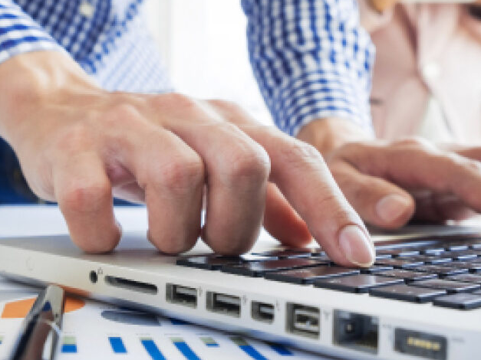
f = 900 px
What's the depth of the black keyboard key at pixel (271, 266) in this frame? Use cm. Approximately 39.0 centimeters.
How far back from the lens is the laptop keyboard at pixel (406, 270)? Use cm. Approximately 40.0 centimeters.
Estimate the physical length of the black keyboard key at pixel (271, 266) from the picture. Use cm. Approximately 4.6 centimeters.
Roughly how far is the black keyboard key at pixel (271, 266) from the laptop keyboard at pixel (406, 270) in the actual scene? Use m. Approximately 0.062 meters.
